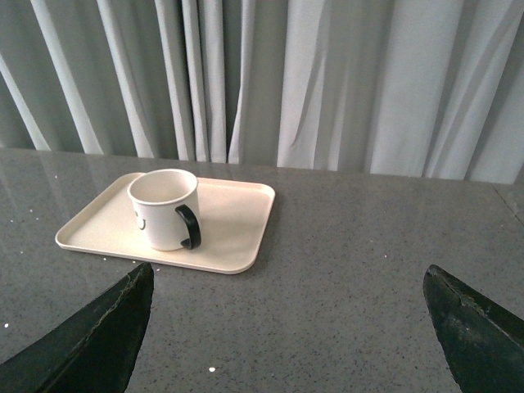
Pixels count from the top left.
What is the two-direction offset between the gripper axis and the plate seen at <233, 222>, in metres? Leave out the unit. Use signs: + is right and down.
(-0.055, 0.224)
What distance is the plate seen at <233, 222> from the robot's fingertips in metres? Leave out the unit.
0.429
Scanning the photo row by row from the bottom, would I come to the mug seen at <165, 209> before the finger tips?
no
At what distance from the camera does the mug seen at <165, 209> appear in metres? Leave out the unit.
0.421
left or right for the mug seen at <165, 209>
left
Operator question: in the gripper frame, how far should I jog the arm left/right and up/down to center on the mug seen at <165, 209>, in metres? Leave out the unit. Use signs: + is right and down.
(-0.134, 0.151)
